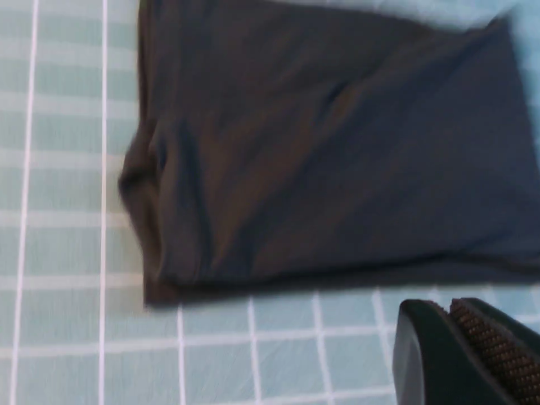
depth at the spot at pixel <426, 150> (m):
0.419
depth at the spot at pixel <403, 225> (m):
0.387
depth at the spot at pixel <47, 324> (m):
0.299
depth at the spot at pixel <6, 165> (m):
0.322
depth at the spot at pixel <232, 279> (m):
0.326
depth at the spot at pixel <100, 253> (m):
0.323
